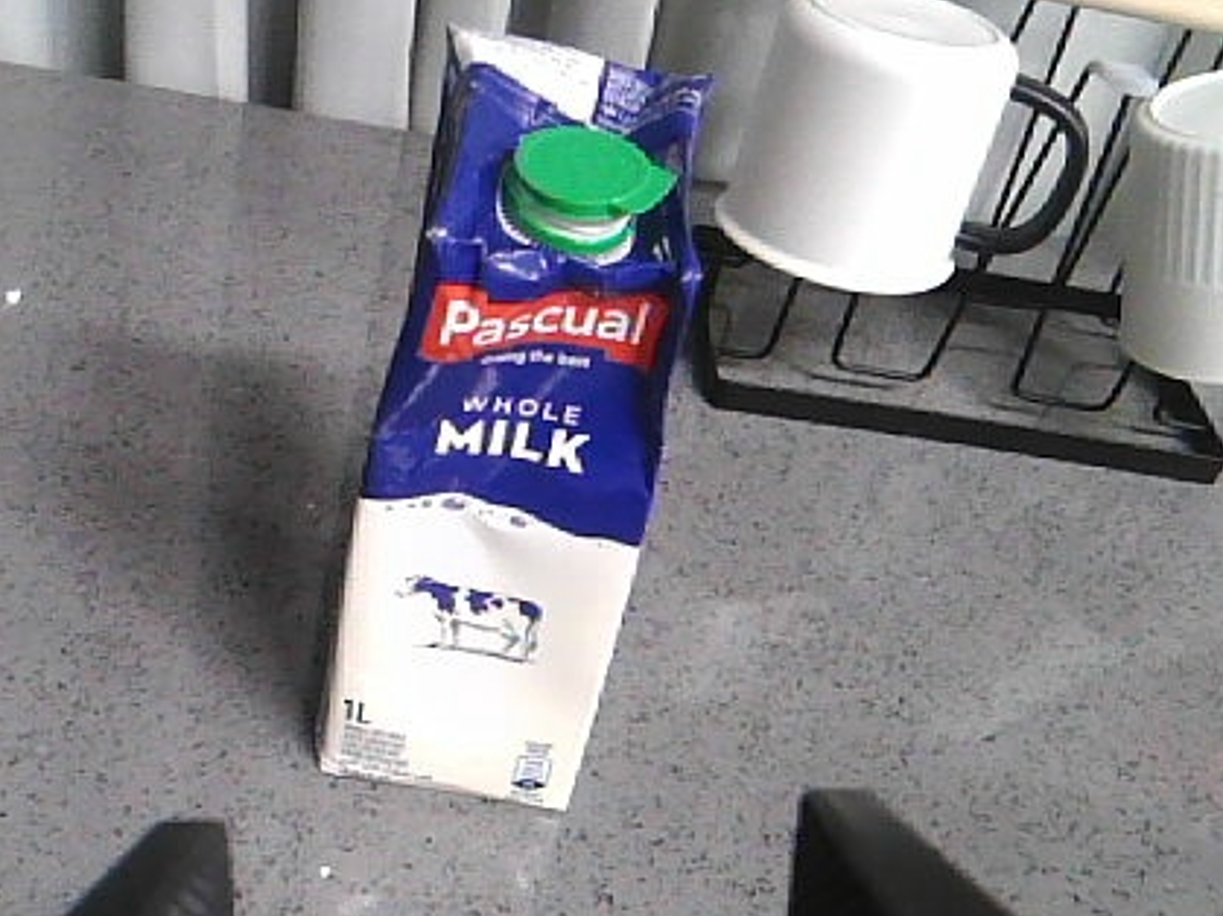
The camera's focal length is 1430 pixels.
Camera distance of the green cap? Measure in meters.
0.309
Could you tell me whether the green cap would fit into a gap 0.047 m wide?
Yep.
